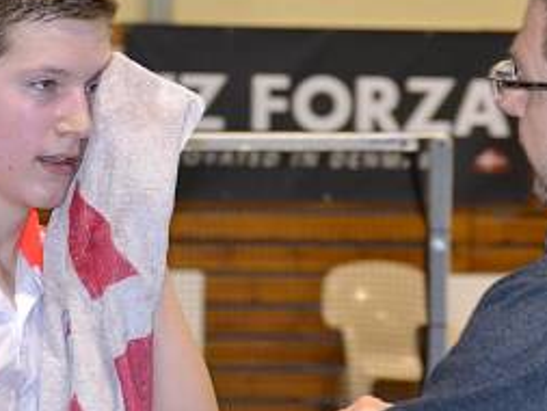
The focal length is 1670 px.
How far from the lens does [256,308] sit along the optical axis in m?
11.1

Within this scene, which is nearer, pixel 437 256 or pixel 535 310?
pixel 535 310

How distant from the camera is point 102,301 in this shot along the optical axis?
95.0 inches

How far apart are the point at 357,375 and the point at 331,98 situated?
5.87 ft

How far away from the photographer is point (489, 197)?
1094 centimetres

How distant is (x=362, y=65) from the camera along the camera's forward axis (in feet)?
35.3

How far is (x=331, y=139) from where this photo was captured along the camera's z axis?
681 centimetres

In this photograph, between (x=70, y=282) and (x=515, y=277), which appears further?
(x=70, y=282)

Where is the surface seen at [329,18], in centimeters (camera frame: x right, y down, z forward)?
(38, -126, 1121)

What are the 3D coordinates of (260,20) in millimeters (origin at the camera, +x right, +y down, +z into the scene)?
(-87, -1233, 11089)

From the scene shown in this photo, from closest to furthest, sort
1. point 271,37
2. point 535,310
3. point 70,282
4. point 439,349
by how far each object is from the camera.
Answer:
point 535,310
point 70,282
point 439,349
point 271,37

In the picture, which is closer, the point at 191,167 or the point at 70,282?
the point at 70,282

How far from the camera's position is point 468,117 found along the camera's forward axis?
10.8m

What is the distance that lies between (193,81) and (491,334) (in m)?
8.83

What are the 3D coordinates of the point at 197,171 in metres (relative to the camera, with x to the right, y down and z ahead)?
(-0.49, -0.22, 10.76)

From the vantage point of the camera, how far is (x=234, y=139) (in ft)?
21.3

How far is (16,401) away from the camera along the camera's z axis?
2.29 metres

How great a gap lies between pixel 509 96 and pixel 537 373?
457 mm

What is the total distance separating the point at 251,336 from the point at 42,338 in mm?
8761

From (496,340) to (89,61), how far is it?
2.61 feet

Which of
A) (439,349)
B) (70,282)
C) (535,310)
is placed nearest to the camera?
(535,310)

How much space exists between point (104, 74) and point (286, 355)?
28.8 ft

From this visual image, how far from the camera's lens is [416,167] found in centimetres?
927
